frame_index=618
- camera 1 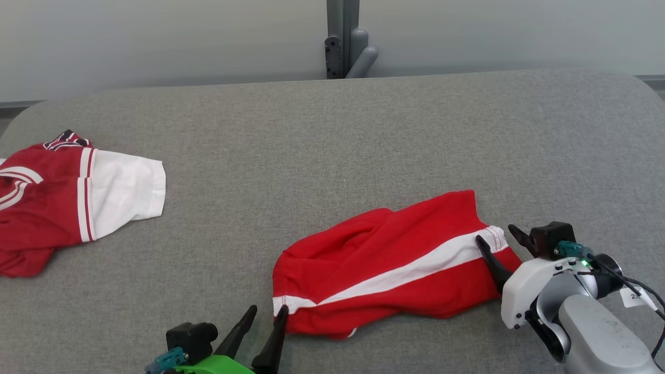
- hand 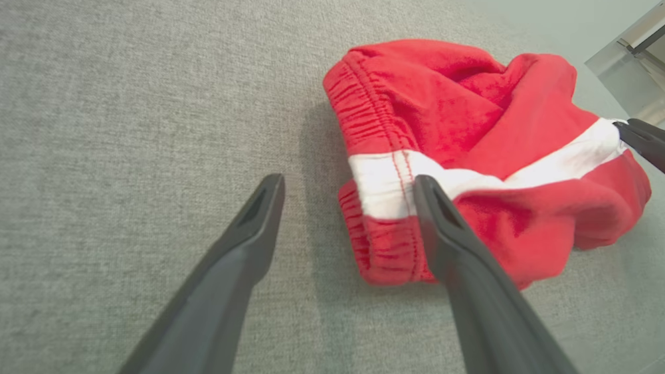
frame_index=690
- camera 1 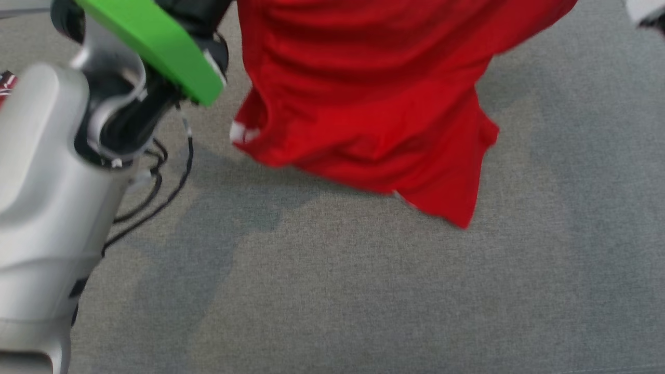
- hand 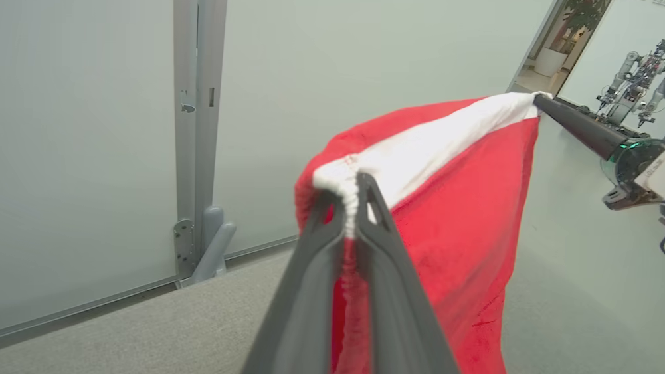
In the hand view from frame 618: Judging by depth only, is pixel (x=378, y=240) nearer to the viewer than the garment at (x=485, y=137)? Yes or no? yes
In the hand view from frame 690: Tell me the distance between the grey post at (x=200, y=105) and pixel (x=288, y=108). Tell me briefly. 6.1 inches or so.
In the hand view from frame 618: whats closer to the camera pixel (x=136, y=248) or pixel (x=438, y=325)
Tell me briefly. Pixel (x=136, y=248) is closest.
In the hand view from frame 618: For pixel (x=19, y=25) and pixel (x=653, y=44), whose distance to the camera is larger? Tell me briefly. Pixel (x=653, y=44) is farther.
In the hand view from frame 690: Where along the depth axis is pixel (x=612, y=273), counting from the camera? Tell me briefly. Somewhere near 46.9 inches.
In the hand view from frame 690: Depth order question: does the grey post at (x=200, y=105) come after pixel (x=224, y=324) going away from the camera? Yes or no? yes
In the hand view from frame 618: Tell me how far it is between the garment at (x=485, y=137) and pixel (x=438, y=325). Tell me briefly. I get 3.6 inches.
